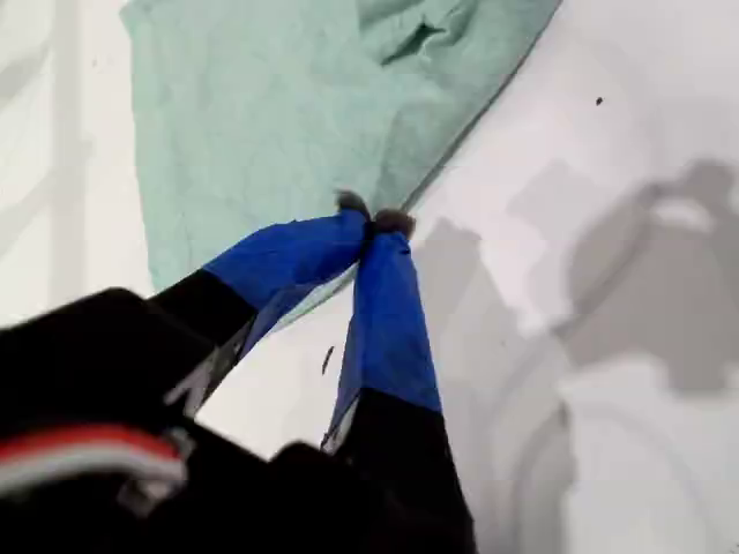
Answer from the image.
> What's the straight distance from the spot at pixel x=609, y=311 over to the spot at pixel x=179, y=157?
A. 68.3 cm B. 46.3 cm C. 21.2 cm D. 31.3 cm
C
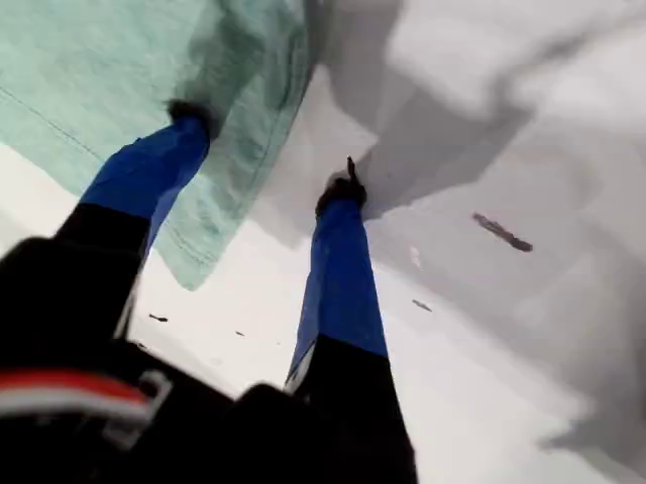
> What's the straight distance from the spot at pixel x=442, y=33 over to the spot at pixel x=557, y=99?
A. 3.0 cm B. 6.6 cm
A
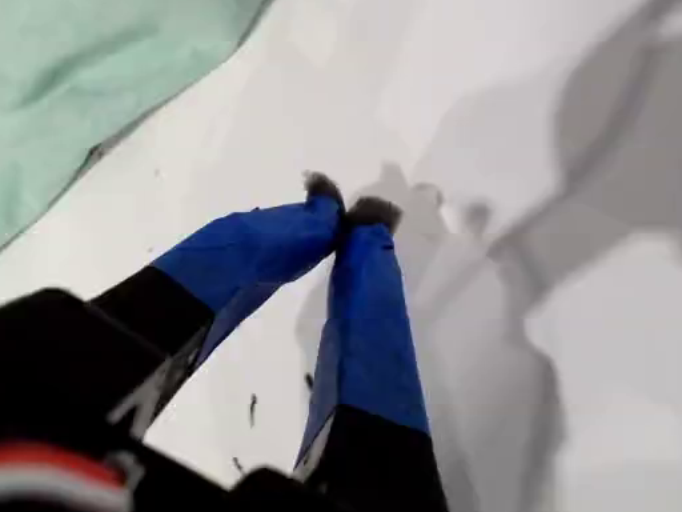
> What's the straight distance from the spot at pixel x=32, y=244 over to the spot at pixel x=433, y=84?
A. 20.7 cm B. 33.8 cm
A
